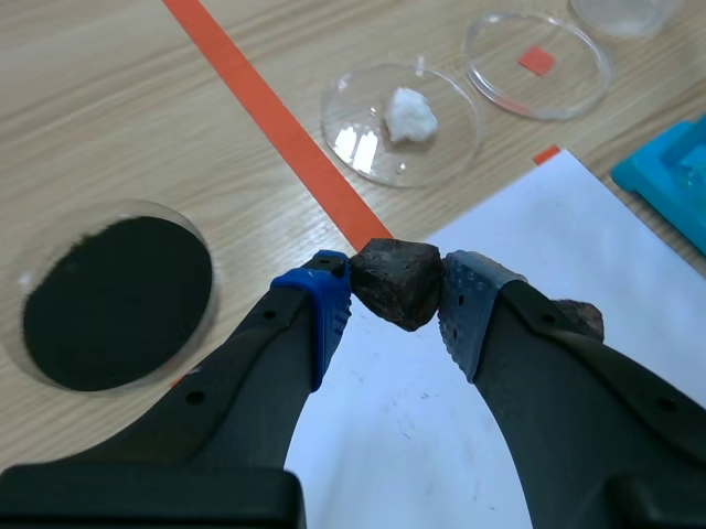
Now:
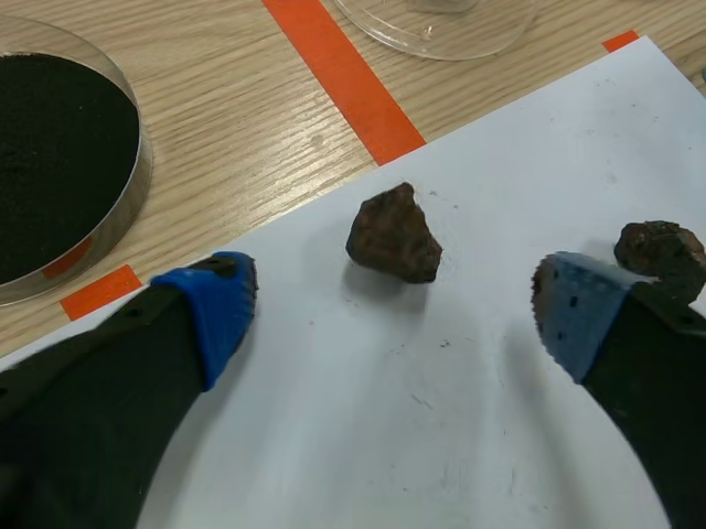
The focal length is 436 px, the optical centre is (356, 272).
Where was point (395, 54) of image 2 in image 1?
[379, 186]
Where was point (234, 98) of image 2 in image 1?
[269, 232]
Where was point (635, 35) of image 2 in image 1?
[558, 149]
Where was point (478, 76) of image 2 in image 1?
[440, 196]
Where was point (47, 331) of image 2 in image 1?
hidden
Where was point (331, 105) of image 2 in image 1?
[336, 230]
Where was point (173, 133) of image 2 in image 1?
[231, 262]
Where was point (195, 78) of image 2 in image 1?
[243, 221]
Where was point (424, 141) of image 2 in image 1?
hidden
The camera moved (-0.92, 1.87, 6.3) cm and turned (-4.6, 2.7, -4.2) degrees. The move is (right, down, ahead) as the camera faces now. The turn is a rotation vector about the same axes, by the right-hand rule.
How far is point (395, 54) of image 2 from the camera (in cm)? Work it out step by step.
Same point in image 1: (379, 186)
Lens distortion: small
With the camera's turn undone = (379, 186) rotated by (4.6, -2.7, 4.2) degrees = (366, 150)
Shift in y = 150 − 54 = 96 px
Pixels from centre = 150 − 272 = -122 px
Depth = (focal length × move down − pixels from centre × move ahead) ÷ shift = (436 × 1.87 − (-122) × 6.3) ÷ 96 = (815.32 − (-768.6)) ÷ 96 = 1583.92 ÷ 96 = 16.5 cm
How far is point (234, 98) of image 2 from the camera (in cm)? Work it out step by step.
Same point in image 1: (269, 232)
Lens distortion: small
With the camera's turn undone = (269, 232) rotated by (4.6, -2.7, 4.2) degrees = (251, 189)
Shift in y = 189 − 98 = 91 px
Pixels from centre = 189 − 272 = -83 px
Depth = (focal length × move down − pixels from centre × move ahead) ÷ shift = (436 × 1.87 − (-83) × 6.3) ÷ 91 = (815.32 − (-522.9)) ÷ 91 = 1338.22 ÷ 91 = 14.7 cm
